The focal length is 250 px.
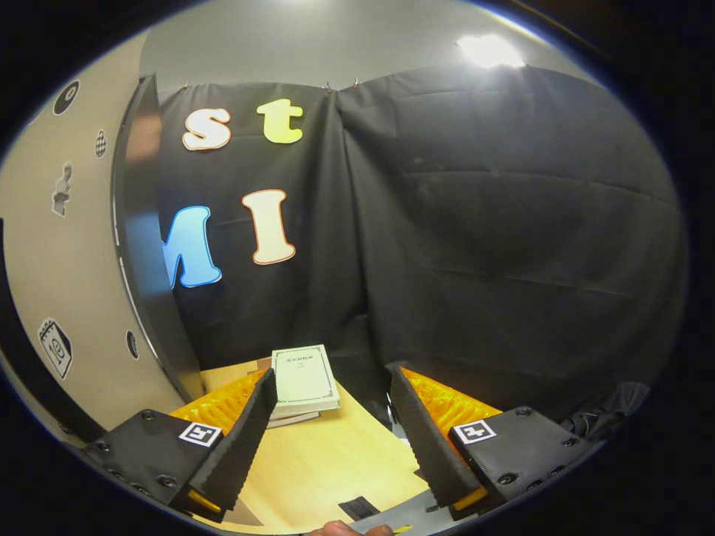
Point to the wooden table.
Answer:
(323,461)

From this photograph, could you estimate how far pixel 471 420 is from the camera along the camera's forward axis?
0.076 m

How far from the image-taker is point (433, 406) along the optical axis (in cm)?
9.3

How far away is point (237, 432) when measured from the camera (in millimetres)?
64

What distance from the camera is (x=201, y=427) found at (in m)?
0.057

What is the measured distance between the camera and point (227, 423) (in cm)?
7.1
